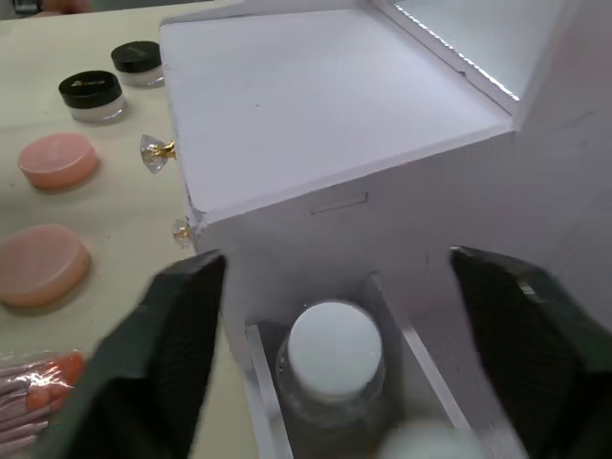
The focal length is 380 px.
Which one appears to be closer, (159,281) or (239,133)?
(159,281)

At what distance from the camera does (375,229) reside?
0.131 m

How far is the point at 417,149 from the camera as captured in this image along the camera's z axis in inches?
4.76

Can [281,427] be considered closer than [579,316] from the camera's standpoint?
No

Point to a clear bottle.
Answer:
(334, 362)

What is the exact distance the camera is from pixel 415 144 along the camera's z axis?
129 millimetres

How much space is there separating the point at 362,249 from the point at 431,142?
4.3 cm

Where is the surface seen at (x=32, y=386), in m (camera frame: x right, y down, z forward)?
(-0.142, 0.083, 0.192)

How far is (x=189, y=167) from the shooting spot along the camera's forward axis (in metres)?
0.124

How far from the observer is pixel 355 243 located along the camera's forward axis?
13.2cm

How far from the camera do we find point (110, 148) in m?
0.330

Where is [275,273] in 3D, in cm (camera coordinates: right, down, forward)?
(-1.1, 1.6, 13.0)

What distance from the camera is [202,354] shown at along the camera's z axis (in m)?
0.079

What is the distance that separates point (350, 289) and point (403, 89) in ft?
0.291

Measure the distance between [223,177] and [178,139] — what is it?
0.101 ft

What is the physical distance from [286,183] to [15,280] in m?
0.203

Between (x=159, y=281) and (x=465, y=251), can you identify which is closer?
(x=159, y=281)

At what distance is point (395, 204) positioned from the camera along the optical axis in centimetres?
12.7
